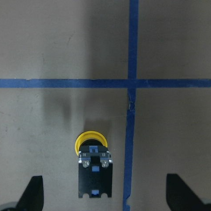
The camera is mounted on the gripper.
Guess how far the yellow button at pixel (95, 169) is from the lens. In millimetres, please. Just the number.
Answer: 157
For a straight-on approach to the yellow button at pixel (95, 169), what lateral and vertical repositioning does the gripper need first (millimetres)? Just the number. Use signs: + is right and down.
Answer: -6, -9
